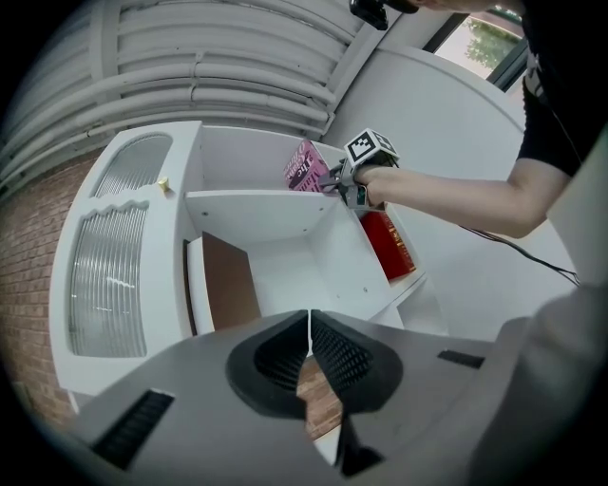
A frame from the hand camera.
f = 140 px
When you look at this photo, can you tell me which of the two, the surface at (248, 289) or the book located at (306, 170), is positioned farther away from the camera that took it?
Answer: The book located at (306, 170).
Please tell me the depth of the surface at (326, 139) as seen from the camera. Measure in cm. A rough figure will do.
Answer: 125 centimetres.
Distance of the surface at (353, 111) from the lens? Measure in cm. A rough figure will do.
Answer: 92 centimetres.
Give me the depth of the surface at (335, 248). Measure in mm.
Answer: 462 millimetres.
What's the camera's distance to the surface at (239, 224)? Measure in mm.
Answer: 365 millimetres.
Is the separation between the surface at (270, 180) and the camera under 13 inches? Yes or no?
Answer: No.
